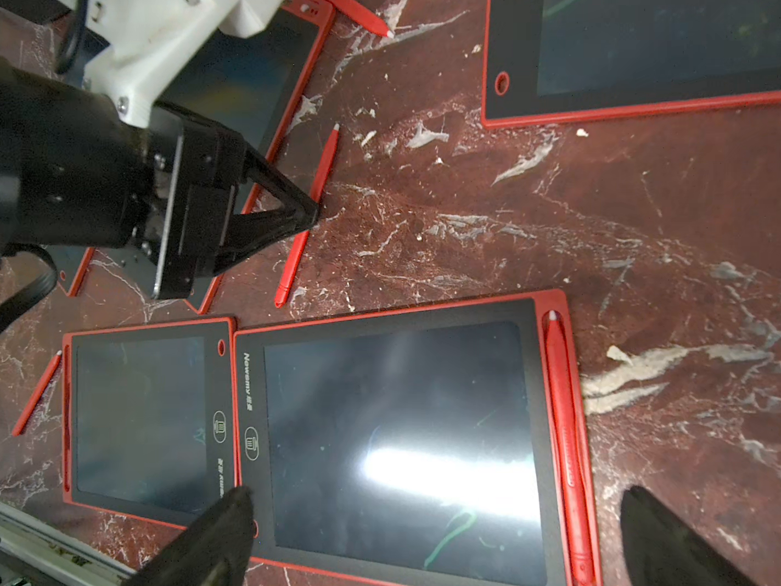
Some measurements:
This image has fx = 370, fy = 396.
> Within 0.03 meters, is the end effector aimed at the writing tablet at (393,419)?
no
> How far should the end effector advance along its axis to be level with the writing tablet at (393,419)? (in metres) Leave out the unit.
0.097
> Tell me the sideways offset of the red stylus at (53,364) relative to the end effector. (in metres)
left: 0.368
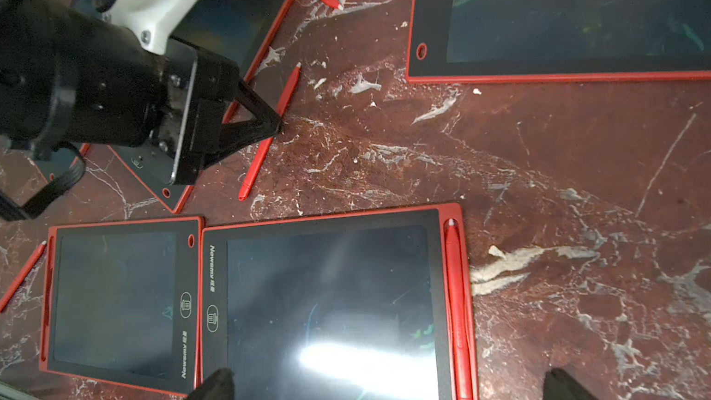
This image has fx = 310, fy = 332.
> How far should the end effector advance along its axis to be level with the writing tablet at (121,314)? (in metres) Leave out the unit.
0.160
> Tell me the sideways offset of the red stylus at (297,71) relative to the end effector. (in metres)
left: 0.076
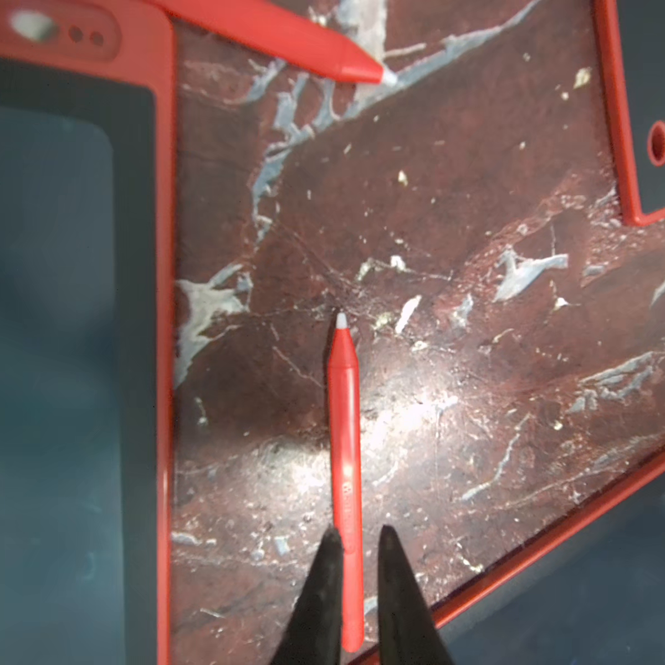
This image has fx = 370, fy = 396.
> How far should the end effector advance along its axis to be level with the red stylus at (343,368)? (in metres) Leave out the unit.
0.029
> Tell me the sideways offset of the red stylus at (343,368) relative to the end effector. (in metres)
left: 0.004
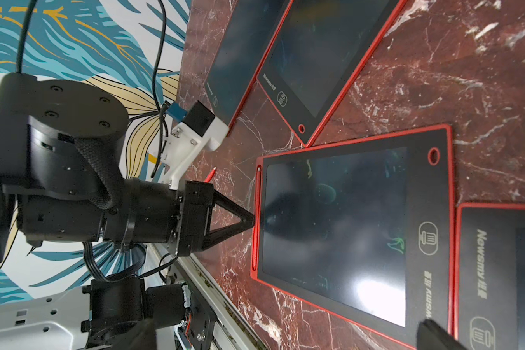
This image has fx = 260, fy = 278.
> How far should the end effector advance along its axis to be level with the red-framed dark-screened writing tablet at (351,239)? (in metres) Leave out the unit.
0.119
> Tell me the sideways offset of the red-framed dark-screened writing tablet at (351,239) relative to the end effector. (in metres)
right: 0.056
